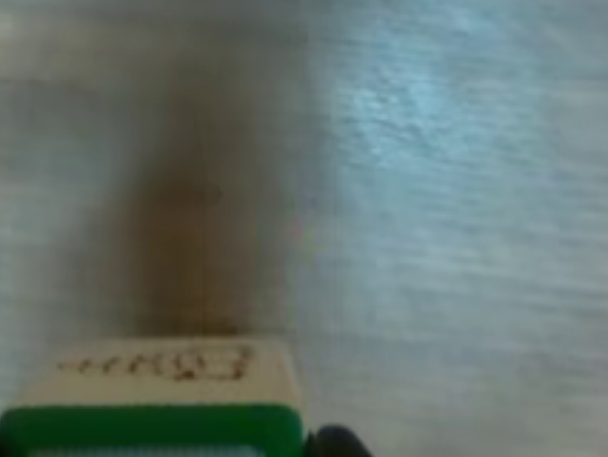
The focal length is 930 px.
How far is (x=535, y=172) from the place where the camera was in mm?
145

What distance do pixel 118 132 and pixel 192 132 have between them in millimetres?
11

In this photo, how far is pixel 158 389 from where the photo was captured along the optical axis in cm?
8.3

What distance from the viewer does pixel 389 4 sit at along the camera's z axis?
0.463ft

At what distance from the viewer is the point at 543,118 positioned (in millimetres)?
144

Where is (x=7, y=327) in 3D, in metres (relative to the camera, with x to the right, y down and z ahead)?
(-0.046, 0.015, 0.142)

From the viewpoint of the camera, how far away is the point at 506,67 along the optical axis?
0.470 ft

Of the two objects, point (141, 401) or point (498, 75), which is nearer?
point (141, 401)

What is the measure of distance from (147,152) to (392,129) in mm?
38

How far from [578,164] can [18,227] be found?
0.086 metres

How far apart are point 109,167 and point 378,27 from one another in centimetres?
4.6

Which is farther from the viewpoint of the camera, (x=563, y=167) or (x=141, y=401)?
(x=563, y=167)

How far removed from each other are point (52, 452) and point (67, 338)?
0.227ft

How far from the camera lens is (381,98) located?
0.143m

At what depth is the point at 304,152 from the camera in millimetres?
143

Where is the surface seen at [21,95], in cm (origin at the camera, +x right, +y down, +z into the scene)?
(-4.4, -2.0, 13.9)

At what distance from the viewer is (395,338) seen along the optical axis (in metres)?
0.147

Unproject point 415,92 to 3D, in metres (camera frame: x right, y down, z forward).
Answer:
(0.017, -0.021, 0.143)

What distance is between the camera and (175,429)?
77 millimetres
